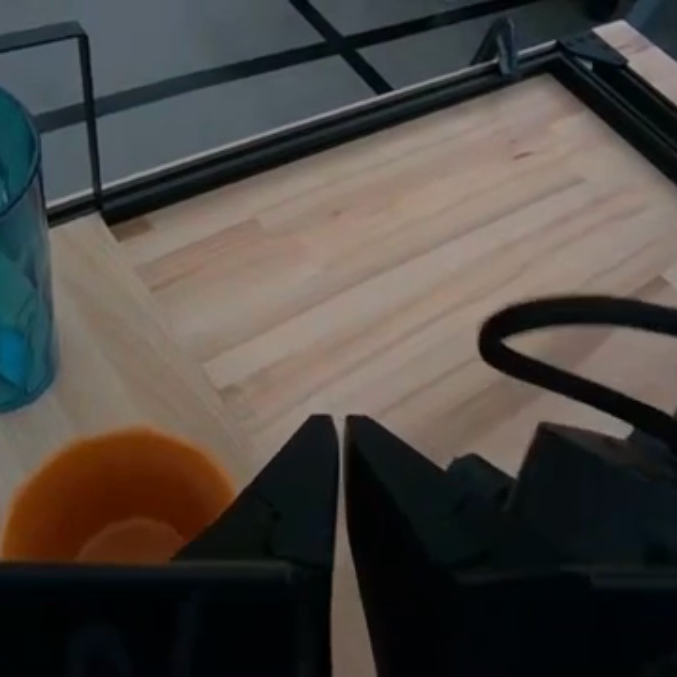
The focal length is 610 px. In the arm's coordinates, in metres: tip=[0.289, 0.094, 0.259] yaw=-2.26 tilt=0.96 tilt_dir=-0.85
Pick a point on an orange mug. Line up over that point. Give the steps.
Orange mug: pixel (115, 493)
Spot straight below the gripper: (193, 650)
Error right in the image ≈ -0.050 m
Error up in the image ≈ 0.054 m
Image right, in the arm's axes = (cos(yaw), sin(yaw)) = (cos(-2.26), sin(-2.26)) = (-0.636, -0.772)
Image up, in the arm's axes = (-sin(yaw), cos(yaw)) = (0.772, -0.636)
Move = error right * image right + error up * image up = -0.050 * (-0.636, -0.772) + 0.054 * (0.772, -0.636) = (0.073, 0.004) m
New position = tip + move = (0.289, 0.094) + (0.073, 0.004) = (0.362, 0.098) m
Distance to move = sqrt(0.073^2 + 0.004^2) = 0.073 m
Lined up already (within 0.02 m)? 0.073 >= 0.02, so no
